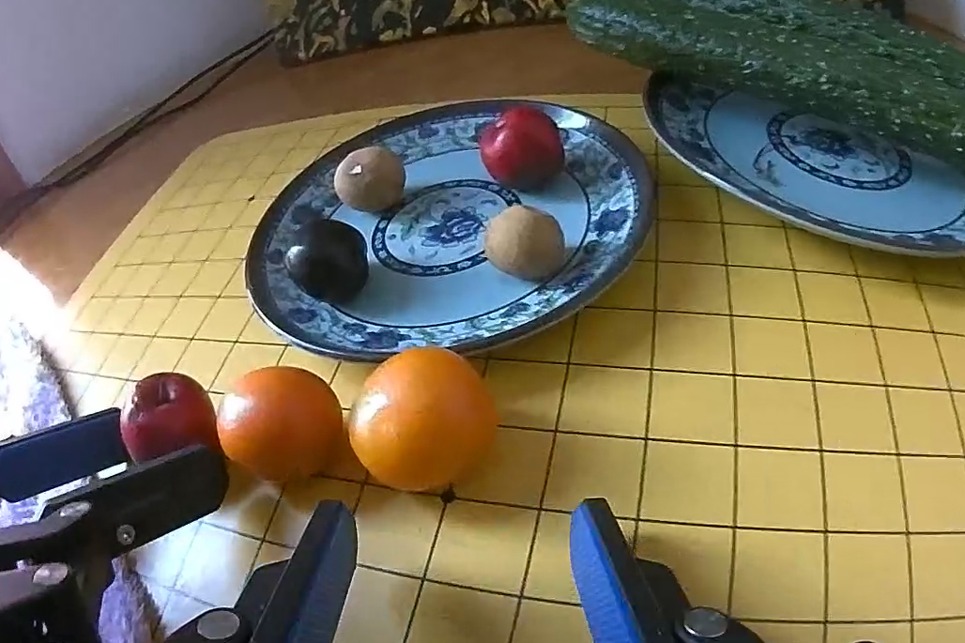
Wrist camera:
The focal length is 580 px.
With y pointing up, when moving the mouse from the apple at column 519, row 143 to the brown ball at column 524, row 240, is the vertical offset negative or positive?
Negative.
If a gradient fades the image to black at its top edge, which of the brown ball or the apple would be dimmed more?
The apple.
